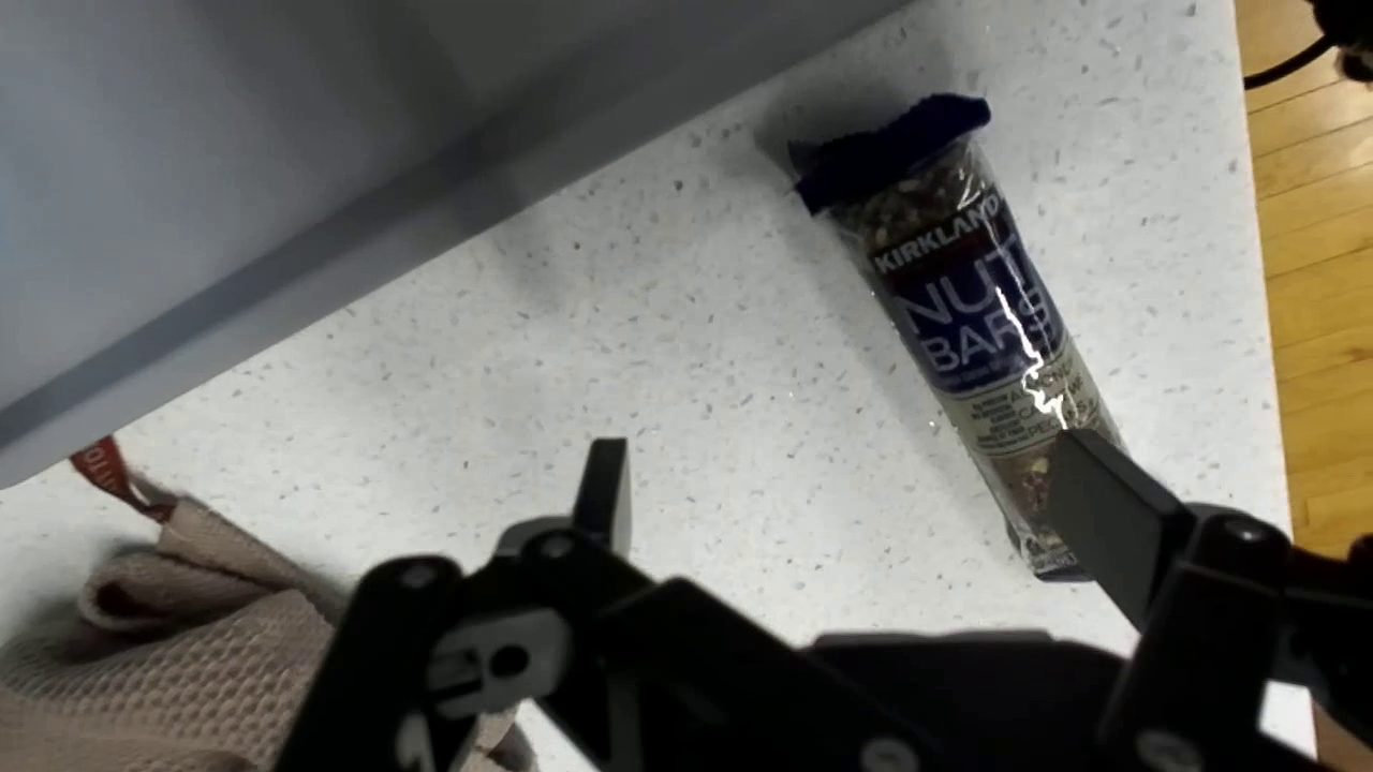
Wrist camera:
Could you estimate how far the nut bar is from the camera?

18.1 cm

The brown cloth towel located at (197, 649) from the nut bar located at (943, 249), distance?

25.3 cm

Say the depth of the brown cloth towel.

24.9 cm

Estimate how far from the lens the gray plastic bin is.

20.5 cm

